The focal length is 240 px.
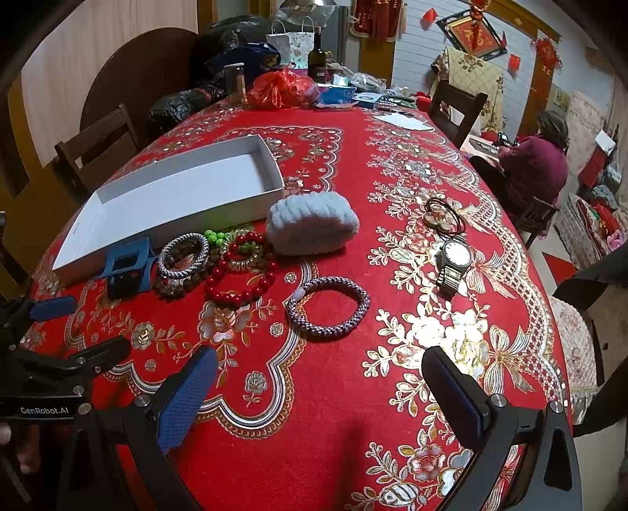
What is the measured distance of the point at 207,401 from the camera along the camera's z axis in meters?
0.144

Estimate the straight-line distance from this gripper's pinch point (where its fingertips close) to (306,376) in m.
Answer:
0.044

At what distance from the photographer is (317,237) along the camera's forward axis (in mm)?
210

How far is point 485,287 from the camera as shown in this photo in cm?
20.7

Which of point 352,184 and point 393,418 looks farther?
point 352,184

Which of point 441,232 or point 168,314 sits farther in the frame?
point 441,232

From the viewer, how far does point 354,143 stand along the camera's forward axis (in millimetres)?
417

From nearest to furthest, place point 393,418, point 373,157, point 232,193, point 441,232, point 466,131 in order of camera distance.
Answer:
point 393,418 < point 441,232 < point 232,193 < point 373,157 < point 466,131

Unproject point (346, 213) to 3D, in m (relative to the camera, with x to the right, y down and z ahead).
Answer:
(0.027, -0.058, 0.206)

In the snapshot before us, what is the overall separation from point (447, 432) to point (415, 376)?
52mm

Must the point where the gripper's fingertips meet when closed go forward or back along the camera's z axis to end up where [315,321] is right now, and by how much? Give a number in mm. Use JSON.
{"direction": "forward", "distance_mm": 57}

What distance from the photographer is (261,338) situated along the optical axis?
6.98 inches

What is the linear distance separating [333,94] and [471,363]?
76.6 centimetres

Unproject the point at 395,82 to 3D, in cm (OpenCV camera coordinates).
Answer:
(88.4, -217.6, 191.8)

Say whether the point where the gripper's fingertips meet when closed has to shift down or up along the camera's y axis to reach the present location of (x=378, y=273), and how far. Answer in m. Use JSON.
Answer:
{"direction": "up", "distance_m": 0.042}

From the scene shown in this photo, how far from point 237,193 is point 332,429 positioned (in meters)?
0.287

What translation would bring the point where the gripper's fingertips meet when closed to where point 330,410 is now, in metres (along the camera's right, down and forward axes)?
(0.009, 0.051, 0.015)

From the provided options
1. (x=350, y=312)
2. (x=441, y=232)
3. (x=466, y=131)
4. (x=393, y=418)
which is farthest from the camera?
(x=466, y=131)

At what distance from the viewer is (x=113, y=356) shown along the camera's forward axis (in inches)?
4.40

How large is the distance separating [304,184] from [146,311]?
24.6cm

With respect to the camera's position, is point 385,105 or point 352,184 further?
point 385,105

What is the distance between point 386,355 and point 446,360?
8.1 centimetres

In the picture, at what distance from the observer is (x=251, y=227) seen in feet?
0.834

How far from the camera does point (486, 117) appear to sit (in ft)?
6.011

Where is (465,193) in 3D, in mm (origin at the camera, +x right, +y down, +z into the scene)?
(243, -137, 319)

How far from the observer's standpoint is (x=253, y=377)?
158 millimetres

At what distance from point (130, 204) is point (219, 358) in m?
0.329
